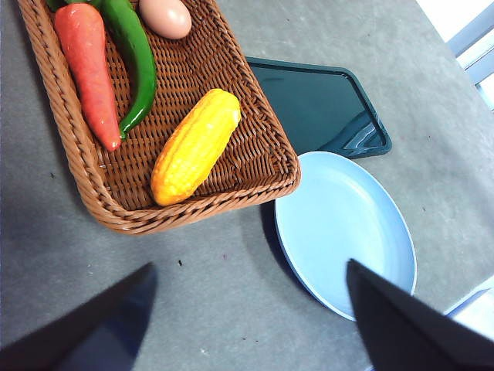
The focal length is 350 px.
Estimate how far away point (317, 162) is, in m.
0.434
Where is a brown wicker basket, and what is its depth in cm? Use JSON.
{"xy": [269, 162], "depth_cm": 35.0}
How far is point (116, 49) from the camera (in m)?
0.364
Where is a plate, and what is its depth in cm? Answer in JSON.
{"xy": [340, 224], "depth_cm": 42.5}
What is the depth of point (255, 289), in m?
0.329
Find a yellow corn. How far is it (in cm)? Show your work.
Pixel: (195, 146)
Edge pixels: (172, 134), (215, 162)
Apparent span = √((215 - 172)² + (162 - 134)²) = 51 px
Physical span ≈ 4.4 cm
Depth = focal length · physical span / apparent span = 350 · 4.4 / 51 = 30.2 cm
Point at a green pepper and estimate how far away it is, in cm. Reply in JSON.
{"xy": [133, 49], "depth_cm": 33.8}
